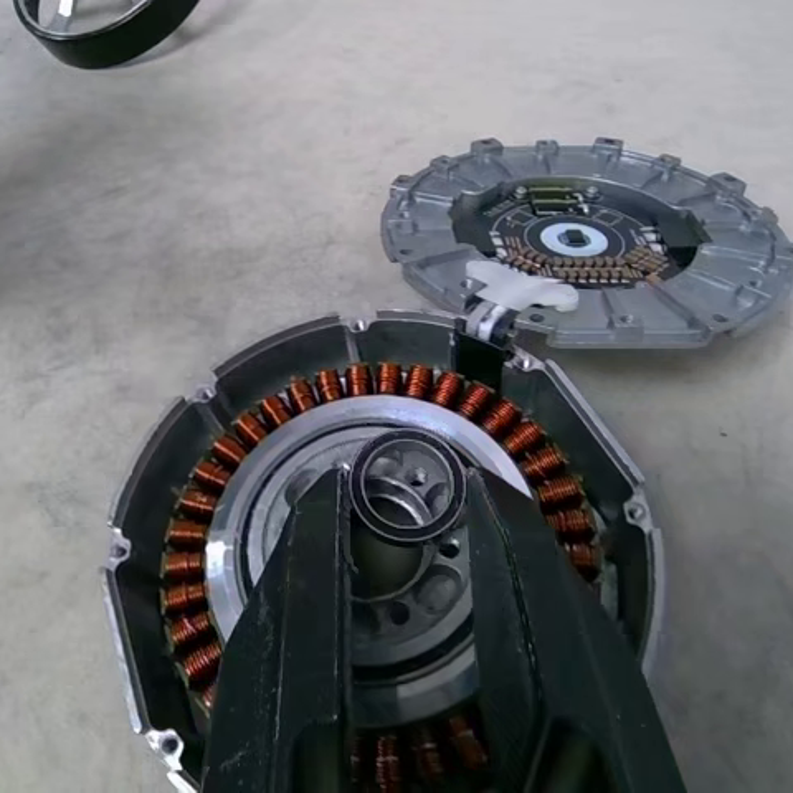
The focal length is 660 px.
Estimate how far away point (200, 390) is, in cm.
12.5
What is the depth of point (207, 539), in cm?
11.3
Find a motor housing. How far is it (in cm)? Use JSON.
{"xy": [379, 564], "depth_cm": 9.7}
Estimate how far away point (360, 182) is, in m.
0.197
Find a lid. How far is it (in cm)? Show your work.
Position in the image: (592, 248)
Edges: (384, 242), (790, 242)
Size in the image = 790 - 384 = 406 px
True size ≈ 9.0 cm
Distance from the camera = focal length × true size / size in the image = 660 × 9.0 / 406 = 14.6 cm
